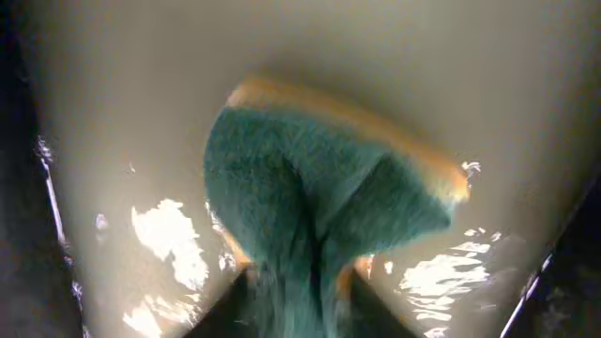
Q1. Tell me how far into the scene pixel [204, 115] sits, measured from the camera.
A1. 0.10 m

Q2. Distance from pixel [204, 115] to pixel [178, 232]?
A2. 0.05 m

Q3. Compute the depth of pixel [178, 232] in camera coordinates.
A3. 0.12 m

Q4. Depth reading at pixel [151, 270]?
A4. 0.13 m

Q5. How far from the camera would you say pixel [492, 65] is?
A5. 0.08 m

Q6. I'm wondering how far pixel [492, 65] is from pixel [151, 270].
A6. 0.15 m

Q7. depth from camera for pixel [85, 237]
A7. 0.13 m

